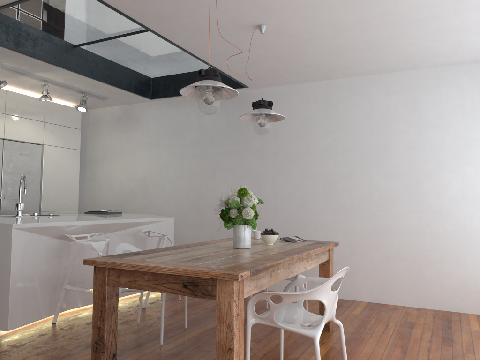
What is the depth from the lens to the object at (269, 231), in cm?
324.8
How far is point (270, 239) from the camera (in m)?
3.21
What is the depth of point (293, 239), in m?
3.59
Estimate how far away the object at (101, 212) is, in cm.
500.0
